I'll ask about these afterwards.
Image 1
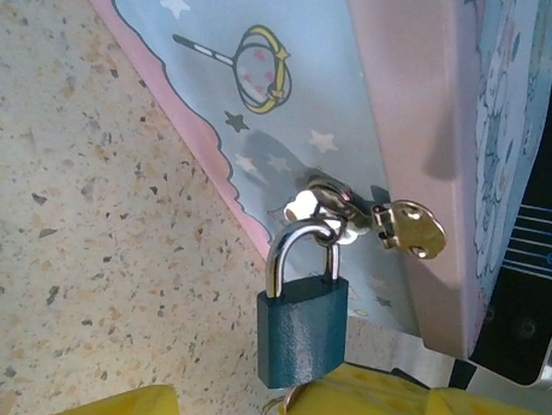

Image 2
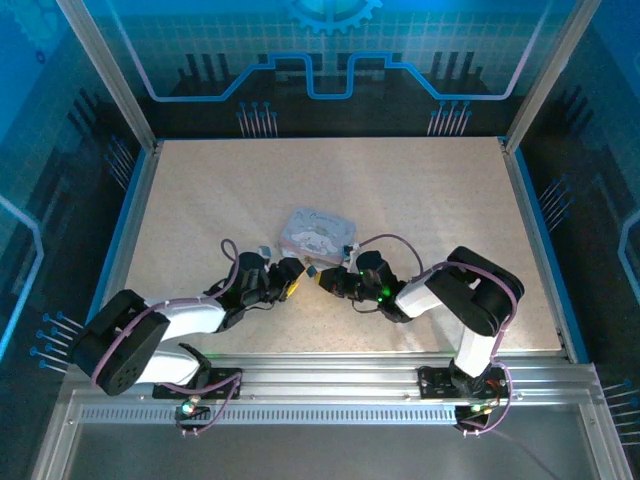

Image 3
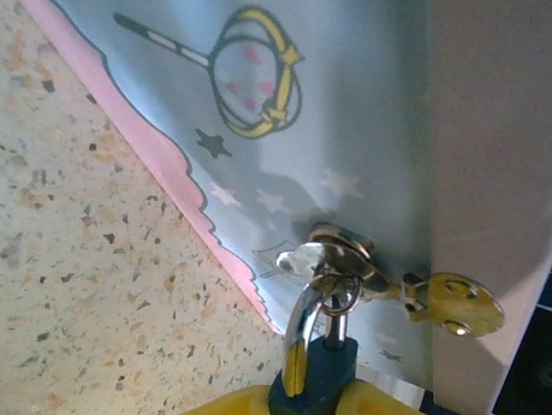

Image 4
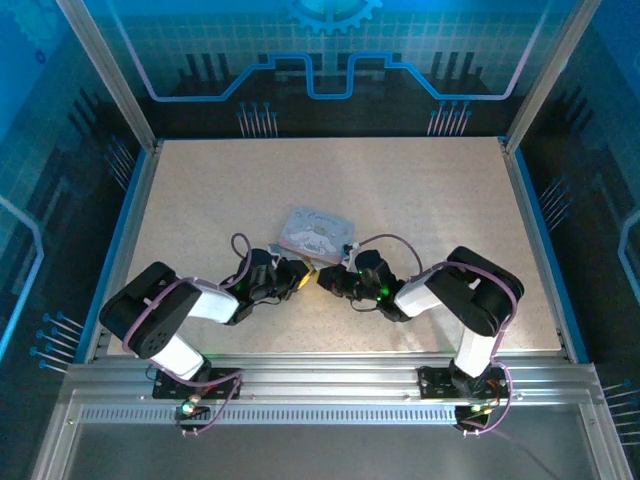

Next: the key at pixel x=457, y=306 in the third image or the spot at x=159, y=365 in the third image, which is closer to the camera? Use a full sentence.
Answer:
Of the key at pixel x=457, y=306 in the third image and the spot at x=159, y=365 in the third image, the one in front from the camera's view is the key at pixel x=457, y=306 in the third image.
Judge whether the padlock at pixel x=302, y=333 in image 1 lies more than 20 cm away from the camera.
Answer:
no
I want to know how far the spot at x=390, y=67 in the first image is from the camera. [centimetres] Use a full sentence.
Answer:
From where the picture was taken, the spot at x=390, y=67 in the first image is about 7.3 cm away.
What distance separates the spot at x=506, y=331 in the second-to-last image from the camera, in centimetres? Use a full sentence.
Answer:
The spot at x=506, y=331 in the second-to-last image has a depth from the camera of 8.0 cm.
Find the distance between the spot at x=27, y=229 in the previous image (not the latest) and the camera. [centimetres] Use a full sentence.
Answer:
The camera sees the spot at x=27, y=229 in the previous image (not the latest) at a depth of 7.8 cm.
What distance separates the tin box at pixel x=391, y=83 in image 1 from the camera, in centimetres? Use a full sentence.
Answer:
The range from the camera to the tin box at pixel x=391, y=83 in image 1 is 7.6 cm.
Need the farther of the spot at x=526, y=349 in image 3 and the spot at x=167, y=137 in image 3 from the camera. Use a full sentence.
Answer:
Comparing how far the spot at x=526, y=349 in image 3 and the spot at x=167, y=137 in image 3 are from the camera, the farther is the spot at x=526, y=349 in image 3.
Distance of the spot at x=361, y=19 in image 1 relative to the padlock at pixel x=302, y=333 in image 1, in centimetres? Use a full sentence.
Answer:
Going straight from the padlock at pixel x=302, y=333 in image 1 to the spot at x=361, y=19 in image 1 covers 7.2 cm.
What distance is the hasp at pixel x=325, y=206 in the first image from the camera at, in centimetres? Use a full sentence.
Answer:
The distance between the lens and the hasp at pixel x=325, y=206 in the first image is 11.1 cm.
